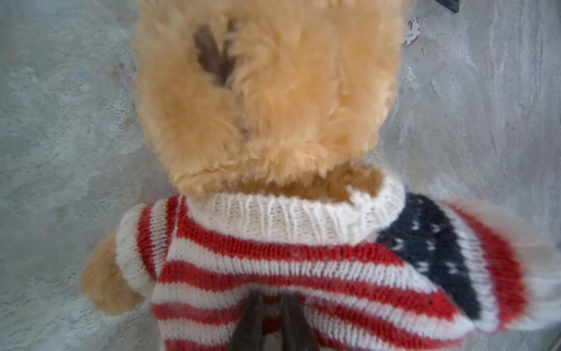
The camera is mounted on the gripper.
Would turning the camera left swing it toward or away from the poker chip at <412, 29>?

Away from

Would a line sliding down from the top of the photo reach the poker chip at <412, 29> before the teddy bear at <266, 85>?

Yes

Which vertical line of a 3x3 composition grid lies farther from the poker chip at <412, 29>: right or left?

Left

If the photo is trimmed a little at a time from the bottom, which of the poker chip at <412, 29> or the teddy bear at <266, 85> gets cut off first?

The teddy bear

